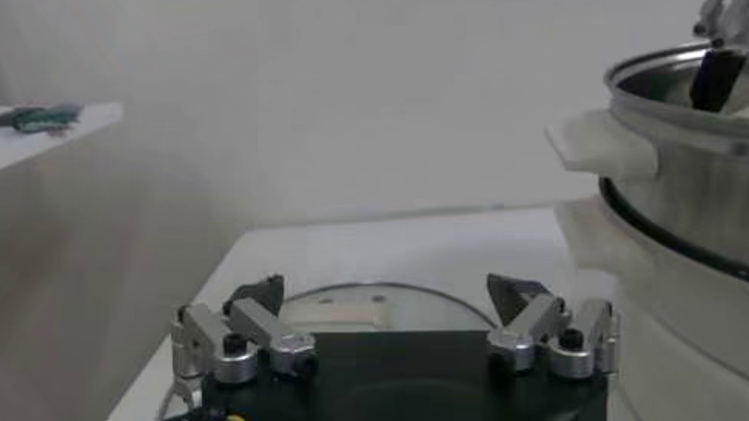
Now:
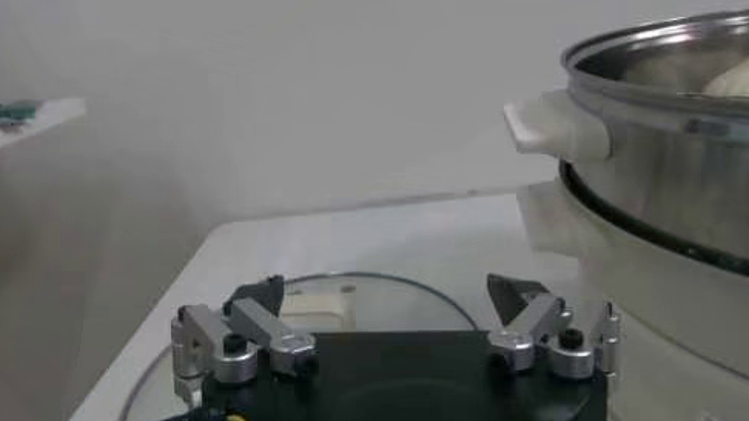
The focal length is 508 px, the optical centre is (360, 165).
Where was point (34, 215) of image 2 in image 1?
[68, 216]
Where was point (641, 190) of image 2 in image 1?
[688, 210]
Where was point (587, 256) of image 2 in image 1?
[629, 274]
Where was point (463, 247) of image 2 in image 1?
[491, 261]
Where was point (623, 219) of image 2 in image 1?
[668, 238]
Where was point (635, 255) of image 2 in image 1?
[680, 274]
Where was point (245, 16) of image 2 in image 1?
[281, 27]
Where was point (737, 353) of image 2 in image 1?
out of view
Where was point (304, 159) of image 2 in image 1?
[333, 169]
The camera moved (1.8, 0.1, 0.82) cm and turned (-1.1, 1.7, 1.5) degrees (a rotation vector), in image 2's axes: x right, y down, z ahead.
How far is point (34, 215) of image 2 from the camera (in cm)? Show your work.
In image 1: (68, 216)
Lens distortion: small
With the camera's turn undone = (68, 216) rotated by (1.1, -1.7, -1.5) degrees = (50, 215)
Parallax in x = 50 - 34 = 16 px
Pixels from centre = 50 - 360 = -310 px
Depth = (focal length * move right - pixels from centre * move ahead) / parallax = (508 * 1.8 - (-310) * 0.82) / 16 = (914.4 - (-254.2)) / 16 = 1168.6 / 16 = 73.0 cm
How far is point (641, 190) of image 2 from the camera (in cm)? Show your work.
In image 1: (688, 210)
Lens distortion: small
With the camera's turn undone = (688, 210) rotated by (1.1, -1.7, -1.5) degrees = (668, 191)
Parallax in x = 668 - 641 = 27 px
Pixels from centre = 668 - 360 = 308 px
Depth = (focal length * move right - pixels from centre * move ahead) / parallax = (508 * 1.8 - 308 * 0.82) / 27 = (914.4 - 252.56) / 27 = 661.84 / 27 = 24.5 cm
